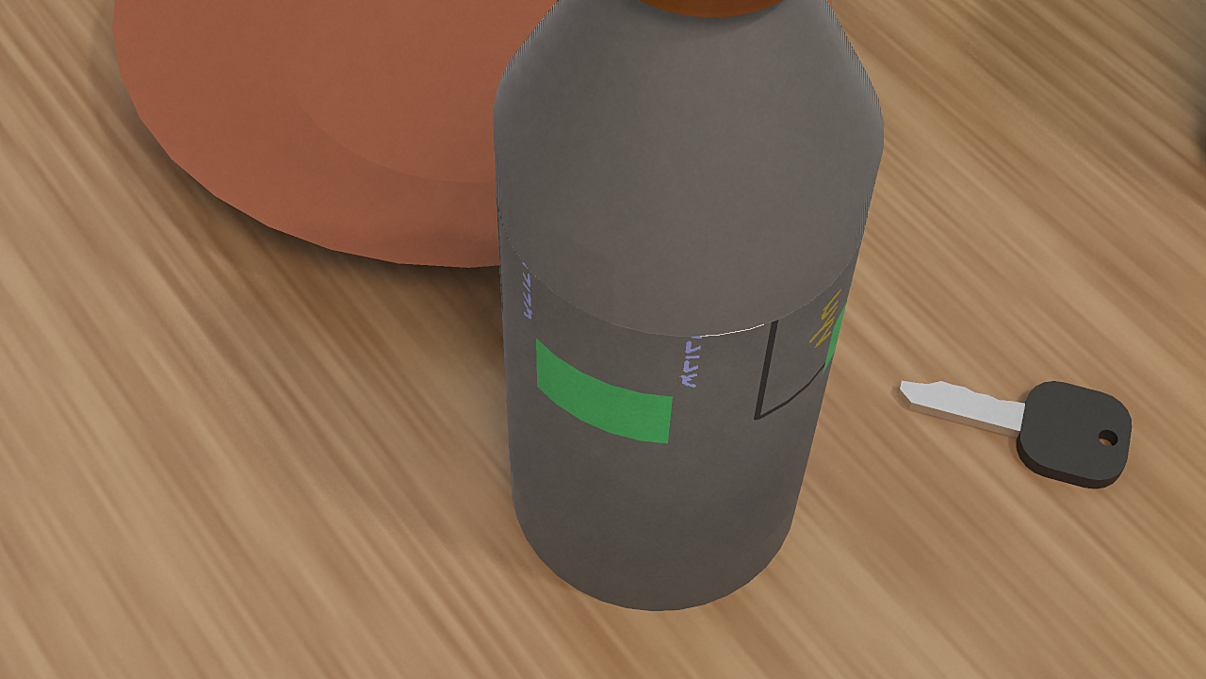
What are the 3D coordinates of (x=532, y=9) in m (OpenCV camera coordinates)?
(-0.018, -0.082, 0.402)

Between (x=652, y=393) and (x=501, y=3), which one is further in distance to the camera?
(x=501, y=3)

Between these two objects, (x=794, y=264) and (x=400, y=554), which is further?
(x=400, y=554)

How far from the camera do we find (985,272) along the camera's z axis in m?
0.36

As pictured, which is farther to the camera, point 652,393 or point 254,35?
point 254,35

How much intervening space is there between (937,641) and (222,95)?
7.88 inches

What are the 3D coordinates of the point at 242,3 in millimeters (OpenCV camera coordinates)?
(-88, -82, 395)

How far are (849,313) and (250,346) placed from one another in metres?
0.13

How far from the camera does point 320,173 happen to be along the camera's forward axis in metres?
0.36

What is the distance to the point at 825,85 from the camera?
0.22 meters

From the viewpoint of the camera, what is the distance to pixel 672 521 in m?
0.28

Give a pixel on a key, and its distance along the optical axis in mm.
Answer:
[1041, 426], 335 mm

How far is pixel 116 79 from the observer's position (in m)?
0.39

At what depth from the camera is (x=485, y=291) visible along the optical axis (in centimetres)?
35.7

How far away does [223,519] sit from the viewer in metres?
0.32

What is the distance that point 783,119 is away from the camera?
0.714 feet

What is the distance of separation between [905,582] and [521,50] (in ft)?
0.46

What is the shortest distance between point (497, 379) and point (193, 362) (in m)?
0.07
